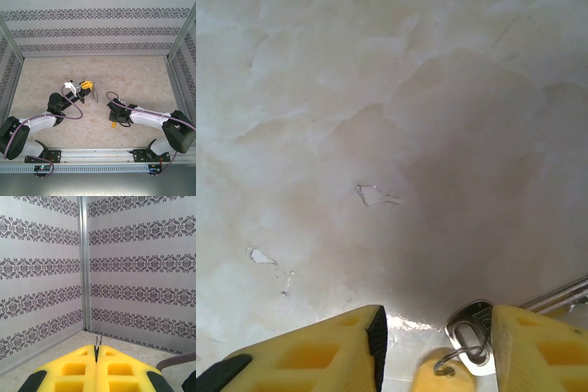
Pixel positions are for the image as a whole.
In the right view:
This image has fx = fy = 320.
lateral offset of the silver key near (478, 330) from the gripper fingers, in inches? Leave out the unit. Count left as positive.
-0.5
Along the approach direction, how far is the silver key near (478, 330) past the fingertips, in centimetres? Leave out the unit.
1.0
